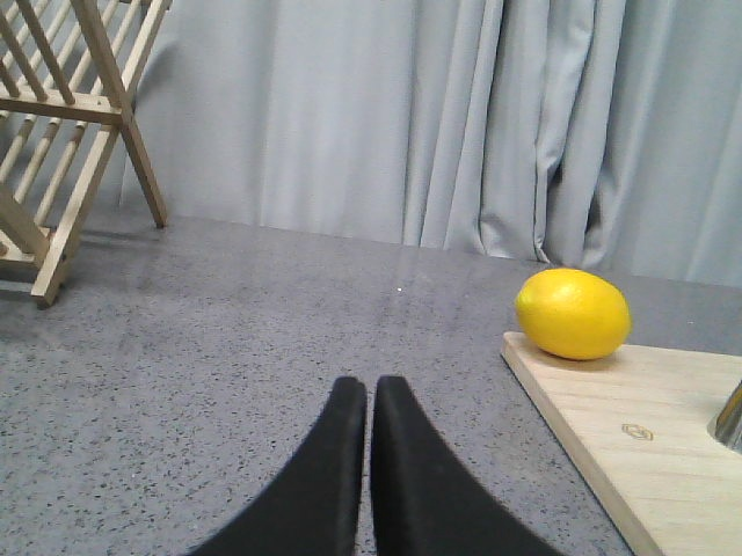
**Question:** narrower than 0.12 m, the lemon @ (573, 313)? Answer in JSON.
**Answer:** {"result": true}

